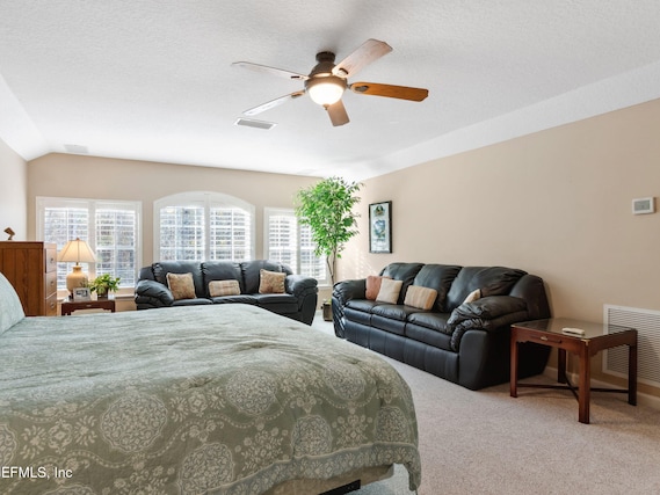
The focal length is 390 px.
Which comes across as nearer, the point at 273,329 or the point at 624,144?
the point at 273,329

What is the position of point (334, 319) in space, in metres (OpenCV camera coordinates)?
(0.06, 1.04, 5.67)

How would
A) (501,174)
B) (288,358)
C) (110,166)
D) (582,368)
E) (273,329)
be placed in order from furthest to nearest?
(110,166)
(501,174)
(582,368)
(273,329)
(288,358)

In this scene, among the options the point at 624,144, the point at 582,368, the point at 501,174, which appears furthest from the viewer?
the point at 501,174

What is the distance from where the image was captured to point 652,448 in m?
2.55

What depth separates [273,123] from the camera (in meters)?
4.37

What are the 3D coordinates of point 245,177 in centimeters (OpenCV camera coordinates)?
(-150, -123, 687)

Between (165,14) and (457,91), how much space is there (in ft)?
8.09

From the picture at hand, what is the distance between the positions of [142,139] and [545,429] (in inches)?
203

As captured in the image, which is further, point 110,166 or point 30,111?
point 110,166

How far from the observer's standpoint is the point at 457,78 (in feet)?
10.8

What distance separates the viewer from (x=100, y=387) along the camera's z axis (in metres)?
1.37

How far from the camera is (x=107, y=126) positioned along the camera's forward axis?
438 centimetres

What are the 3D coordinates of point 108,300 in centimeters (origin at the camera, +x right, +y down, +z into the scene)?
(-278, 67, 481)

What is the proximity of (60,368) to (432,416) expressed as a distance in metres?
2.47

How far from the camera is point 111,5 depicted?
2216mm

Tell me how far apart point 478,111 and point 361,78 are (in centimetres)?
152

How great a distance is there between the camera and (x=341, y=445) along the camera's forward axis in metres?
1.63

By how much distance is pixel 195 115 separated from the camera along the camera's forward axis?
4051 millimetres

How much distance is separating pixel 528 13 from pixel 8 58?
3562mm

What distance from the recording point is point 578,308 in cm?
381

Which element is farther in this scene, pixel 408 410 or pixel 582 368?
pixel 582 368

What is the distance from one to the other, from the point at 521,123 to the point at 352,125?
5.89 feet
